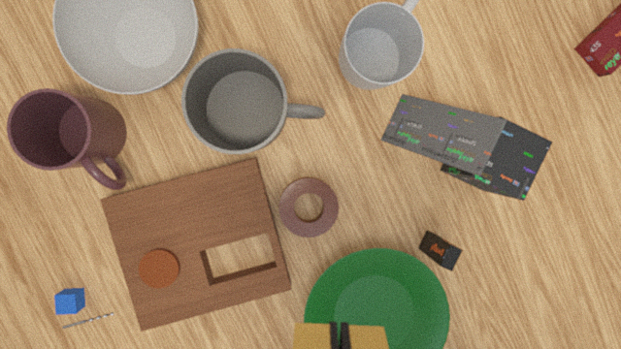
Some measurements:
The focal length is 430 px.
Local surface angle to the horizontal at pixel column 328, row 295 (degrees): 27
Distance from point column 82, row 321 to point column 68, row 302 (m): 0.033
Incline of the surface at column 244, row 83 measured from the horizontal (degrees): 0
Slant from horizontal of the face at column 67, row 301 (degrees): 0
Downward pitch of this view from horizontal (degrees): 85
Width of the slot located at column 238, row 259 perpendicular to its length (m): 0.038
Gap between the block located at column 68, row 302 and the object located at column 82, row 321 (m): 0.014
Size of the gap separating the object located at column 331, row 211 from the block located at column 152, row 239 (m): 0.008
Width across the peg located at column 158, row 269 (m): 0.040
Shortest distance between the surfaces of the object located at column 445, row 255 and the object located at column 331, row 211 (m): 0.101
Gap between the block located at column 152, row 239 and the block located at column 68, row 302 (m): 0.056
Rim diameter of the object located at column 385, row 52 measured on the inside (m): 0.072
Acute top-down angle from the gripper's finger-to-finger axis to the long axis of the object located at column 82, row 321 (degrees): 18
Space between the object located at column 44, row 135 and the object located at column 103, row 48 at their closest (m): 0.014
